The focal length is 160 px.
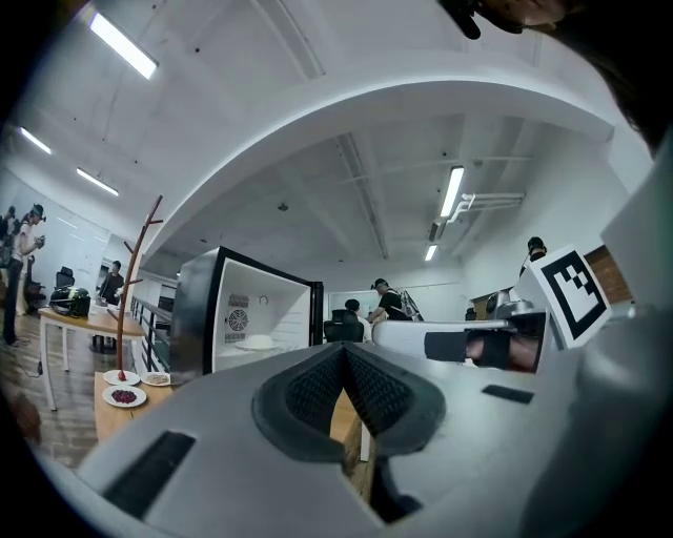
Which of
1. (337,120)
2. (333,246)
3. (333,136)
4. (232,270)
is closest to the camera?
(232,270)

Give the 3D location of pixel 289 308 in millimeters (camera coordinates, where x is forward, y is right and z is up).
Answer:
(625, -197, -168)

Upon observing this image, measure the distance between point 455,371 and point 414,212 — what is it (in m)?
3.795

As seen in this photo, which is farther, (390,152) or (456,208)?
(456,208)

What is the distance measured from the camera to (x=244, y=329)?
521 mm

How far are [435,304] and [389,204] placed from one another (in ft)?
12.383

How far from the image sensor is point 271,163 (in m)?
0.965

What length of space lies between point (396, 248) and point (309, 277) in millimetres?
3125

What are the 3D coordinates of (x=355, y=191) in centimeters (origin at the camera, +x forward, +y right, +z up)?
(269.6, 33.1, 138.1)

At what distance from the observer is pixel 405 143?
1.776 m

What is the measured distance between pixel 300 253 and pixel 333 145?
3.438 meters

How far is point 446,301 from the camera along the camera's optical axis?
4658mm

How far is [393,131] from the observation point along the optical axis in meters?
1.642

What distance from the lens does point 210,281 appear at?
0.284 metres

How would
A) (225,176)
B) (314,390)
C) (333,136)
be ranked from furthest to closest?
(225,176), (333,136), (314,390)

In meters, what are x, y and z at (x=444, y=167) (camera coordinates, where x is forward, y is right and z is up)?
(2.061, 1.754, 1.654)

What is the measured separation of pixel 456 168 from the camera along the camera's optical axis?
1545mm

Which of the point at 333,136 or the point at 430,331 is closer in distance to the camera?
the point at 430,331

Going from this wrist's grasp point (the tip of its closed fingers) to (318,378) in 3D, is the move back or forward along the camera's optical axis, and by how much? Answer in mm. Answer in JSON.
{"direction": "back", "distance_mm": 32}

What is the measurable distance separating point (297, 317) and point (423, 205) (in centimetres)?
344.6

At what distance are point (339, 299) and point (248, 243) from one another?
10.923 feet

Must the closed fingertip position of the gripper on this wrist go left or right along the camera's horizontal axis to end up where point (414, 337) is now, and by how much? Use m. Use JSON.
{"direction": "right", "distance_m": 0.043}

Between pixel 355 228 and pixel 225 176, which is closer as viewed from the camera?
pixel 225 176

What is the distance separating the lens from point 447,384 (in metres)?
0.050

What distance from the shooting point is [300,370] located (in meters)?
0.070

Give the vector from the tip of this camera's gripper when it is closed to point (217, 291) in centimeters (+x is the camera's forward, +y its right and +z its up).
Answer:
(18.3, -26.9, 0.2)

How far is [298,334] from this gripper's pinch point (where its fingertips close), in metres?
0.537
